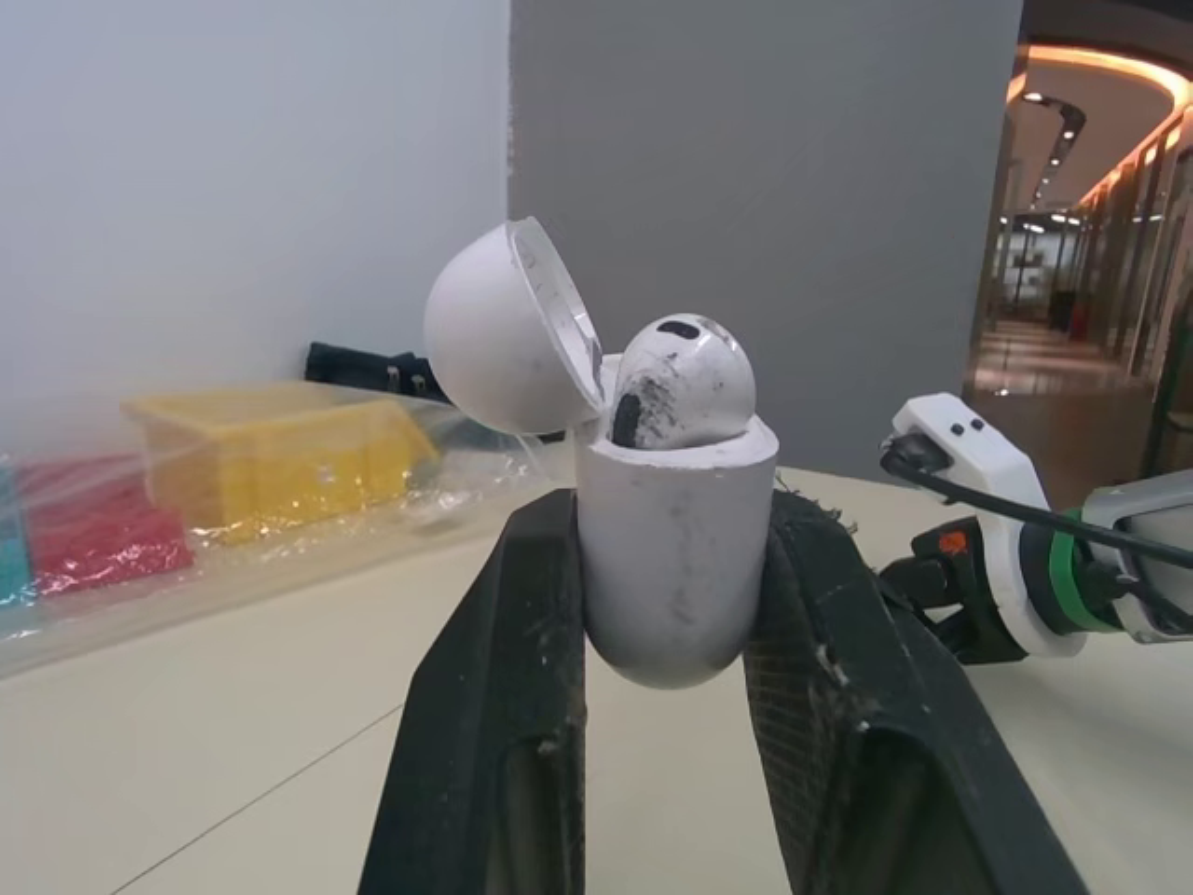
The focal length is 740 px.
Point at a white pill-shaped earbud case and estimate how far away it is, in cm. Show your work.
Pixel: (677, 455)
Endpoints: (507, 222), (748, 633)
Size in the image = √((748 − 507)² + (633 − 222)²) = 476 px
True size ≈ 4.9 cm
Distance from the camera = focal length × true size / size in the image = 740 × 4.9 / 476 = 7.6 cm
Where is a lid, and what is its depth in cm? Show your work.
Pixel: (507, 327)
Endpoints: (471, 244), (546, 431)
Size in the image = √((546 − 471)² + (431 − 244)²) = 201 px
True size ≈ 2.0 cm
Distance from the camera = focal length × true size / size in the image = 740 × 2.0 / 201 = 7.4 cm
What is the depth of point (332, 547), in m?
0.458
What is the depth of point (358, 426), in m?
0.515
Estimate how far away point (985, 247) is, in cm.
78.2
